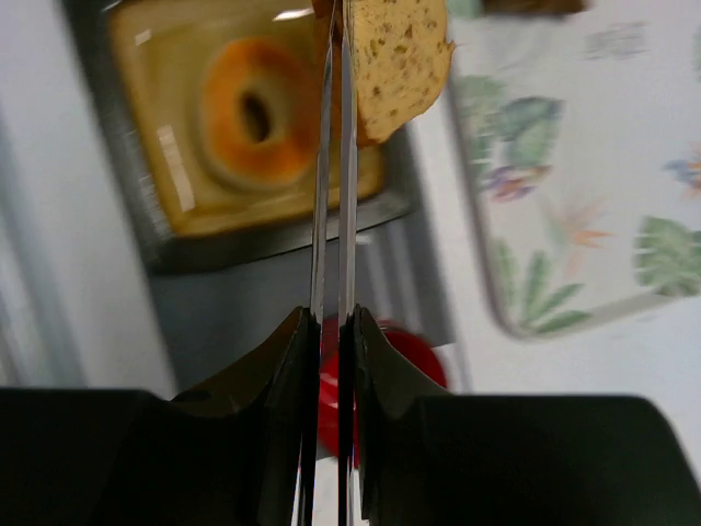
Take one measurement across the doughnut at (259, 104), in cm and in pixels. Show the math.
Real size ≈ 10.6 cm
Edges: (260, 37), (260, 189)
Size in the image = 189 - 37 = 152 px
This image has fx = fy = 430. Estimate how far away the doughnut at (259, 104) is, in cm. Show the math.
Depth = focal length * real size / size in the image = 430 * 10.6 / 152 = 30.0 cm
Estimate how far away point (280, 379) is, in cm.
8.6
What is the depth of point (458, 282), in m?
0.35
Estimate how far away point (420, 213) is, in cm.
33.3
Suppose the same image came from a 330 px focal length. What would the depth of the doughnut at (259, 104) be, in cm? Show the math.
Depth = focal length * real size / size in the image = 330 * 10.6 / 152 = 23.0 cm
